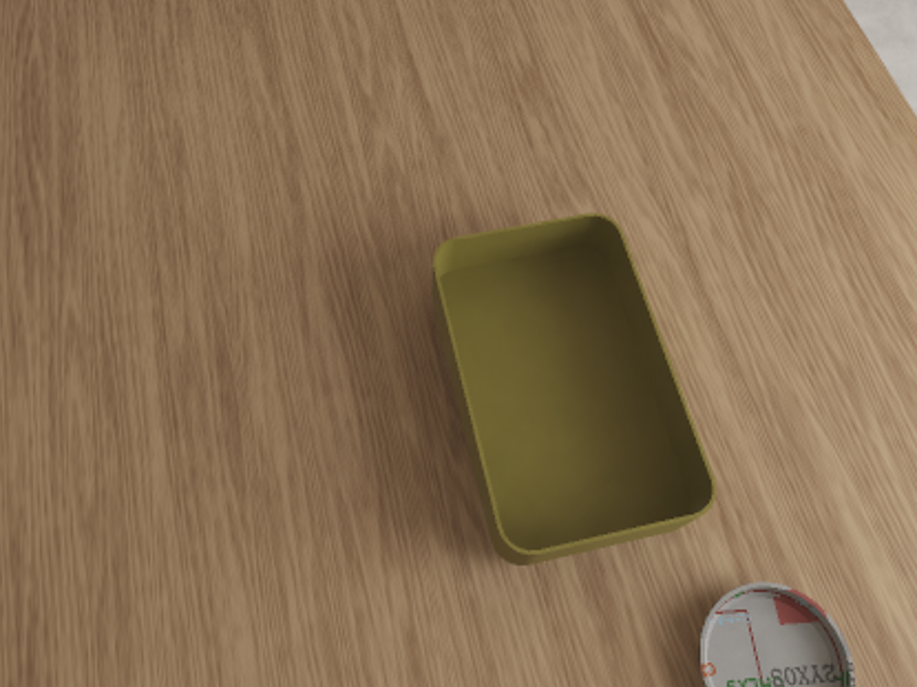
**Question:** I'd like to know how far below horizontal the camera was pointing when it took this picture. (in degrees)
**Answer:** 67°

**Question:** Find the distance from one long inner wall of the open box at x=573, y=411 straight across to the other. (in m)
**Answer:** 0.12 m

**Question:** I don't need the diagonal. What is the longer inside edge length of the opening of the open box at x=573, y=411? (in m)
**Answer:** 0.19 m

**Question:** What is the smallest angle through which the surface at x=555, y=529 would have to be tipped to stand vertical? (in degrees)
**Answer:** 90°

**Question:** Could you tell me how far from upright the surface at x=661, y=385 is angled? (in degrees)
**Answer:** 2°

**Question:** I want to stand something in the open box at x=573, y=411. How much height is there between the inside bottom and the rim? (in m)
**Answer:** 0.04 m

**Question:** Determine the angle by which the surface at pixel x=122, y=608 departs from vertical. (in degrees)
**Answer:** 90°

